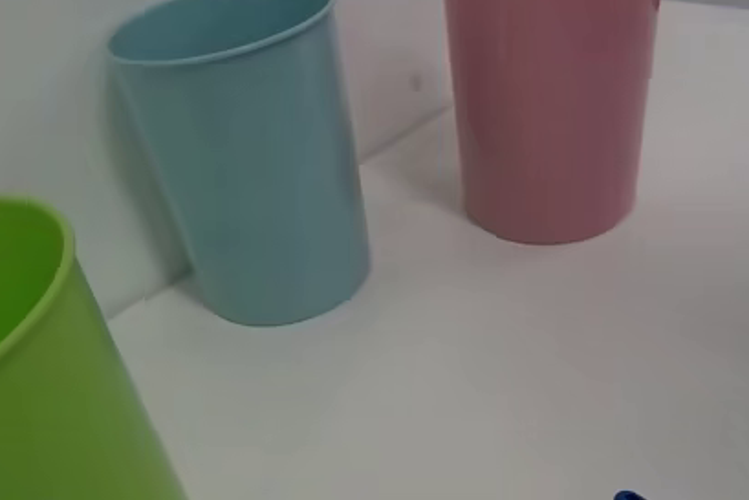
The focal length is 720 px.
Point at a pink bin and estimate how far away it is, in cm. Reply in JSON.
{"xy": [552, 76], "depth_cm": 51.6}
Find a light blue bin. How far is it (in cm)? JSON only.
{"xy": [249, 160], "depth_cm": 49.1}
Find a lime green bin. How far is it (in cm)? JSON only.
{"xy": [21, 477], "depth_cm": 27.1}
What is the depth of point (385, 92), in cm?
75.2
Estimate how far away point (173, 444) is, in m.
0.51
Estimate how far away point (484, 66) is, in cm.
53.5
